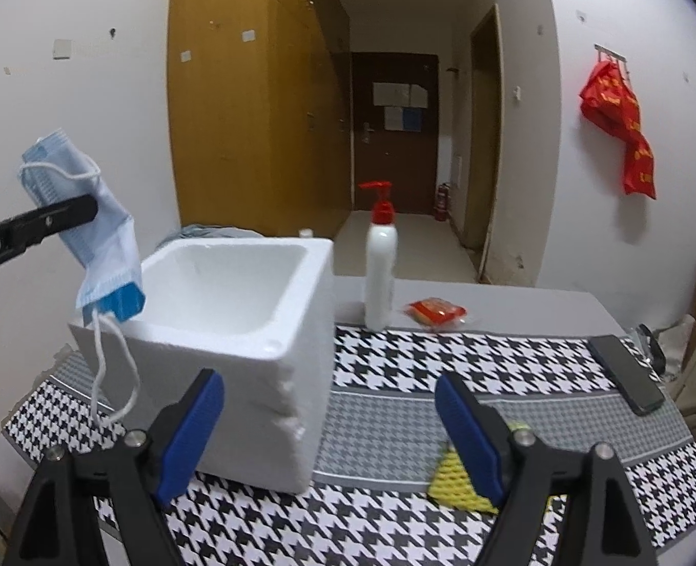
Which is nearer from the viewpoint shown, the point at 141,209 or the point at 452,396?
the point at 452,396

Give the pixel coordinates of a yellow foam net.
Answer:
(456, 484)

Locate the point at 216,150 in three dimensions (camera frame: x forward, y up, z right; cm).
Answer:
(135.1, 65.8, -64.0)

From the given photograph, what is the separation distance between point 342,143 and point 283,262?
3.066 m

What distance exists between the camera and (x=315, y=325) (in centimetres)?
21.9

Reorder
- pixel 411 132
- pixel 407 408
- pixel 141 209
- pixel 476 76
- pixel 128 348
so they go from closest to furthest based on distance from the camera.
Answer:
pixel 128 348
pixel 407 408
pixel 141 209
pixel 476 76
pixel 411 132

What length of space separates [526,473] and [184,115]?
1.745 meters

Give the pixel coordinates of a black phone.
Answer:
[628, 372]

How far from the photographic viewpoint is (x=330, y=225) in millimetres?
2762

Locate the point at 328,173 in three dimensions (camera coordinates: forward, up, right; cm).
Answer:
(256.2, 93.2, -15.6)

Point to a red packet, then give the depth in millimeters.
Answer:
(436, 312), 438 millimeters

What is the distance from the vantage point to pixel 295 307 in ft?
0.609

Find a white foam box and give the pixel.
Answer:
[236,330]

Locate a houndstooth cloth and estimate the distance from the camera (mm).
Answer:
[430, 350], 396 mm

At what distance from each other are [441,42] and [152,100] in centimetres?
332.3

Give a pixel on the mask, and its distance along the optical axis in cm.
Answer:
(98,231), 15.5 cm

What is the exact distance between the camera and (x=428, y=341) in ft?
1.349

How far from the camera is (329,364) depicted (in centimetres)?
30.5

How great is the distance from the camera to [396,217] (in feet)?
12.251

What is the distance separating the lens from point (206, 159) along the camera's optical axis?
1376mm

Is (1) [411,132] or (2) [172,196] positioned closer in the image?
(2) [172,196]

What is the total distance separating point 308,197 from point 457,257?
1443mm

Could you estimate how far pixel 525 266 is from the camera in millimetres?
1433
